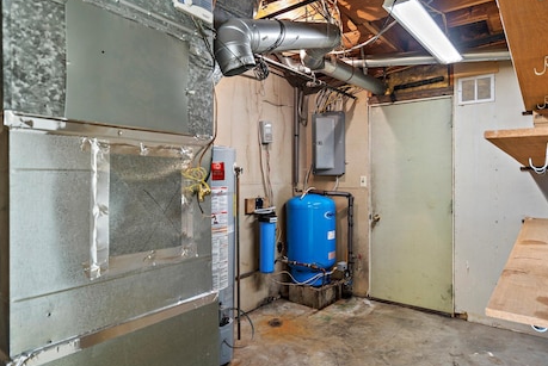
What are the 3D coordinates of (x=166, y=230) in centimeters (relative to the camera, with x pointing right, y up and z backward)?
(-42, -19, -137)

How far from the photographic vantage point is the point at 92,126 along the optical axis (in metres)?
1.16

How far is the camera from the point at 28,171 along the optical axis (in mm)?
1036

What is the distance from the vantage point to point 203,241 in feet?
4.93

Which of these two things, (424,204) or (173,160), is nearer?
(173,160)

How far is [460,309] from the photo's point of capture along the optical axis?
3180mm

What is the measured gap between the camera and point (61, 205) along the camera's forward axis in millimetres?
1098

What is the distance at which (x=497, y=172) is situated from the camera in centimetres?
297

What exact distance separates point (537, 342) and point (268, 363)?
230 centimetres

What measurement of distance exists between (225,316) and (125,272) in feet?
4.74

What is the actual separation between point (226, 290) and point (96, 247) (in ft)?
4.90

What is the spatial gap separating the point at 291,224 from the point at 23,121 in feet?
9.83

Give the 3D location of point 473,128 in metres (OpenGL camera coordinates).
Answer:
(1.99, 0.55, -3.11)

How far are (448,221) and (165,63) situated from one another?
10.0ft

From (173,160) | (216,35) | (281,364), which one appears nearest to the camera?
(173,160)

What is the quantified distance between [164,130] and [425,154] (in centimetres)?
292

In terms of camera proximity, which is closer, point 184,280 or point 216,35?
point 184,280

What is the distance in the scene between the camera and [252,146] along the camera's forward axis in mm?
3629

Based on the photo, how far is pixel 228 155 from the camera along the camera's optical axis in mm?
2583

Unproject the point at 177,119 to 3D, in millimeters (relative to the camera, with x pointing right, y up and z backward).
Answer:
(-385, 259, -1400)

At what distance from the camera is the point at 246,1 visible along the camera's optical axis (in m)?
2.14

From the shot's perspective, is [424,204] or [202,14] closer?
[202,14]

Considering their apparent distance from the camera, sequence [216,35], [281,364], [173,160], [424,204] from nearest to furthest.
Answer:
[173,160] → [216,35] → [281,364] → [424,204]
